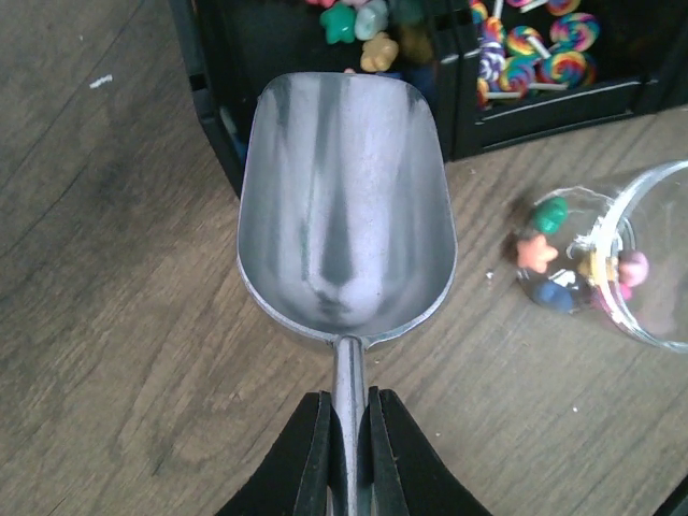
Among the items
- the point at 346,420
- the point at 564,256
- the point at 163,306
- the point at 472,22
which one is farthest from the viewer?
the point at 163,306

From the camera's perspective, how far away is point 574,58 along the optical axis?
0.251 m

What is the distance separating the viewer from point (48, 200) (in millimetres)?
265

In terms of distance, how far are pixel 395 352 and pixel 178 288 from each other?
0.478 ft

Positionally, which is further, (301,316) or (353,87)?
(353,87)

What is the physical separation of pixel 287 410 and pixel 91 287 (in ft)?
0.489

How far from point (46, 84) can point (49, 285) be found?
0.415 feet

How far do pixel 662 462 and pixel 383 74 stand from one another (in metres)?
0.318

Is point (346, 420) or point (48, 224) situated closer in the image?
point (346, 420)

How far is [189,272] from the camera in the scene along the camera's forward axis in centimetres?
26.9

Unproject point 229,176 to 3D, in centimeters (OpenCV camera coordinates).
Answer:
(-6.1, -4.4, 21.7)

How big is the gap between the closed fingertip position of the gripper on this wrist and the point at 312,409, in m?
0.017

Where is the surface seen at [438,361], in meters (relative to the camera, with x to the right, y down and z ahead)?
(0.059, 0.066, 0.277)

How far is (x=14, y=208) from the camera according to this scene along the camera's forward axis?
0.868 ft

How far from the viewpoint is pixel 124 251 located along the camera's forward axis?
0.878ft

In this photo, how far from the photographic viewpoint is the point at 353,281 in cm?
11.2

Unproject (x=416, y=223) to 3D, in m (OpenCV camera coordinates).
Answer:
(0.019, -0.011, 0.120)

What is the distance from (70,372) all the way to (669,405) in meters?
0.400

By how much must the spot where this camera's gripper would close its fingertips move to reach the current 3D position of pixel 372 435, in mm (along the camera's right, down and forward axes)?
(4, -4, -21)

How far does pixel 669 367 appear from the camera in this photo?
28.1 centimetres

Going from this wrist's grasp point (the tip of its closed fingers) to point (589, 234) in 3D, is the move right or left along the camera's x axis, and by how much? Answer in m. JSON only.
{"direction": "right", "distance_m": 0.115}

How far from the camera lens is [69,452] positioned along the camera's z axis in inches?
10.78

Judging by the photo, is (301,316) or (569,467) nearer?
(301,316)

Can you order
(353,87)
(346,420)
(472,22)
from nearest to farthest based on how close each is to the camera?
(346,420)
(353,87)
(472,22)

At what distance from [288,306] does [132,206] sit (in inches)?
8.26

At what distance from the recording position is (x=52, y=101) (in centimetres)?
26.2

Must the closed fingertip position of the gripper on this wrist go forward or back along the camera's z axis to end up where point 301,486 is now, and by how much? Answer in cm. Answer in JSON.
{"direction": "back", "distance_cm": 3.8}
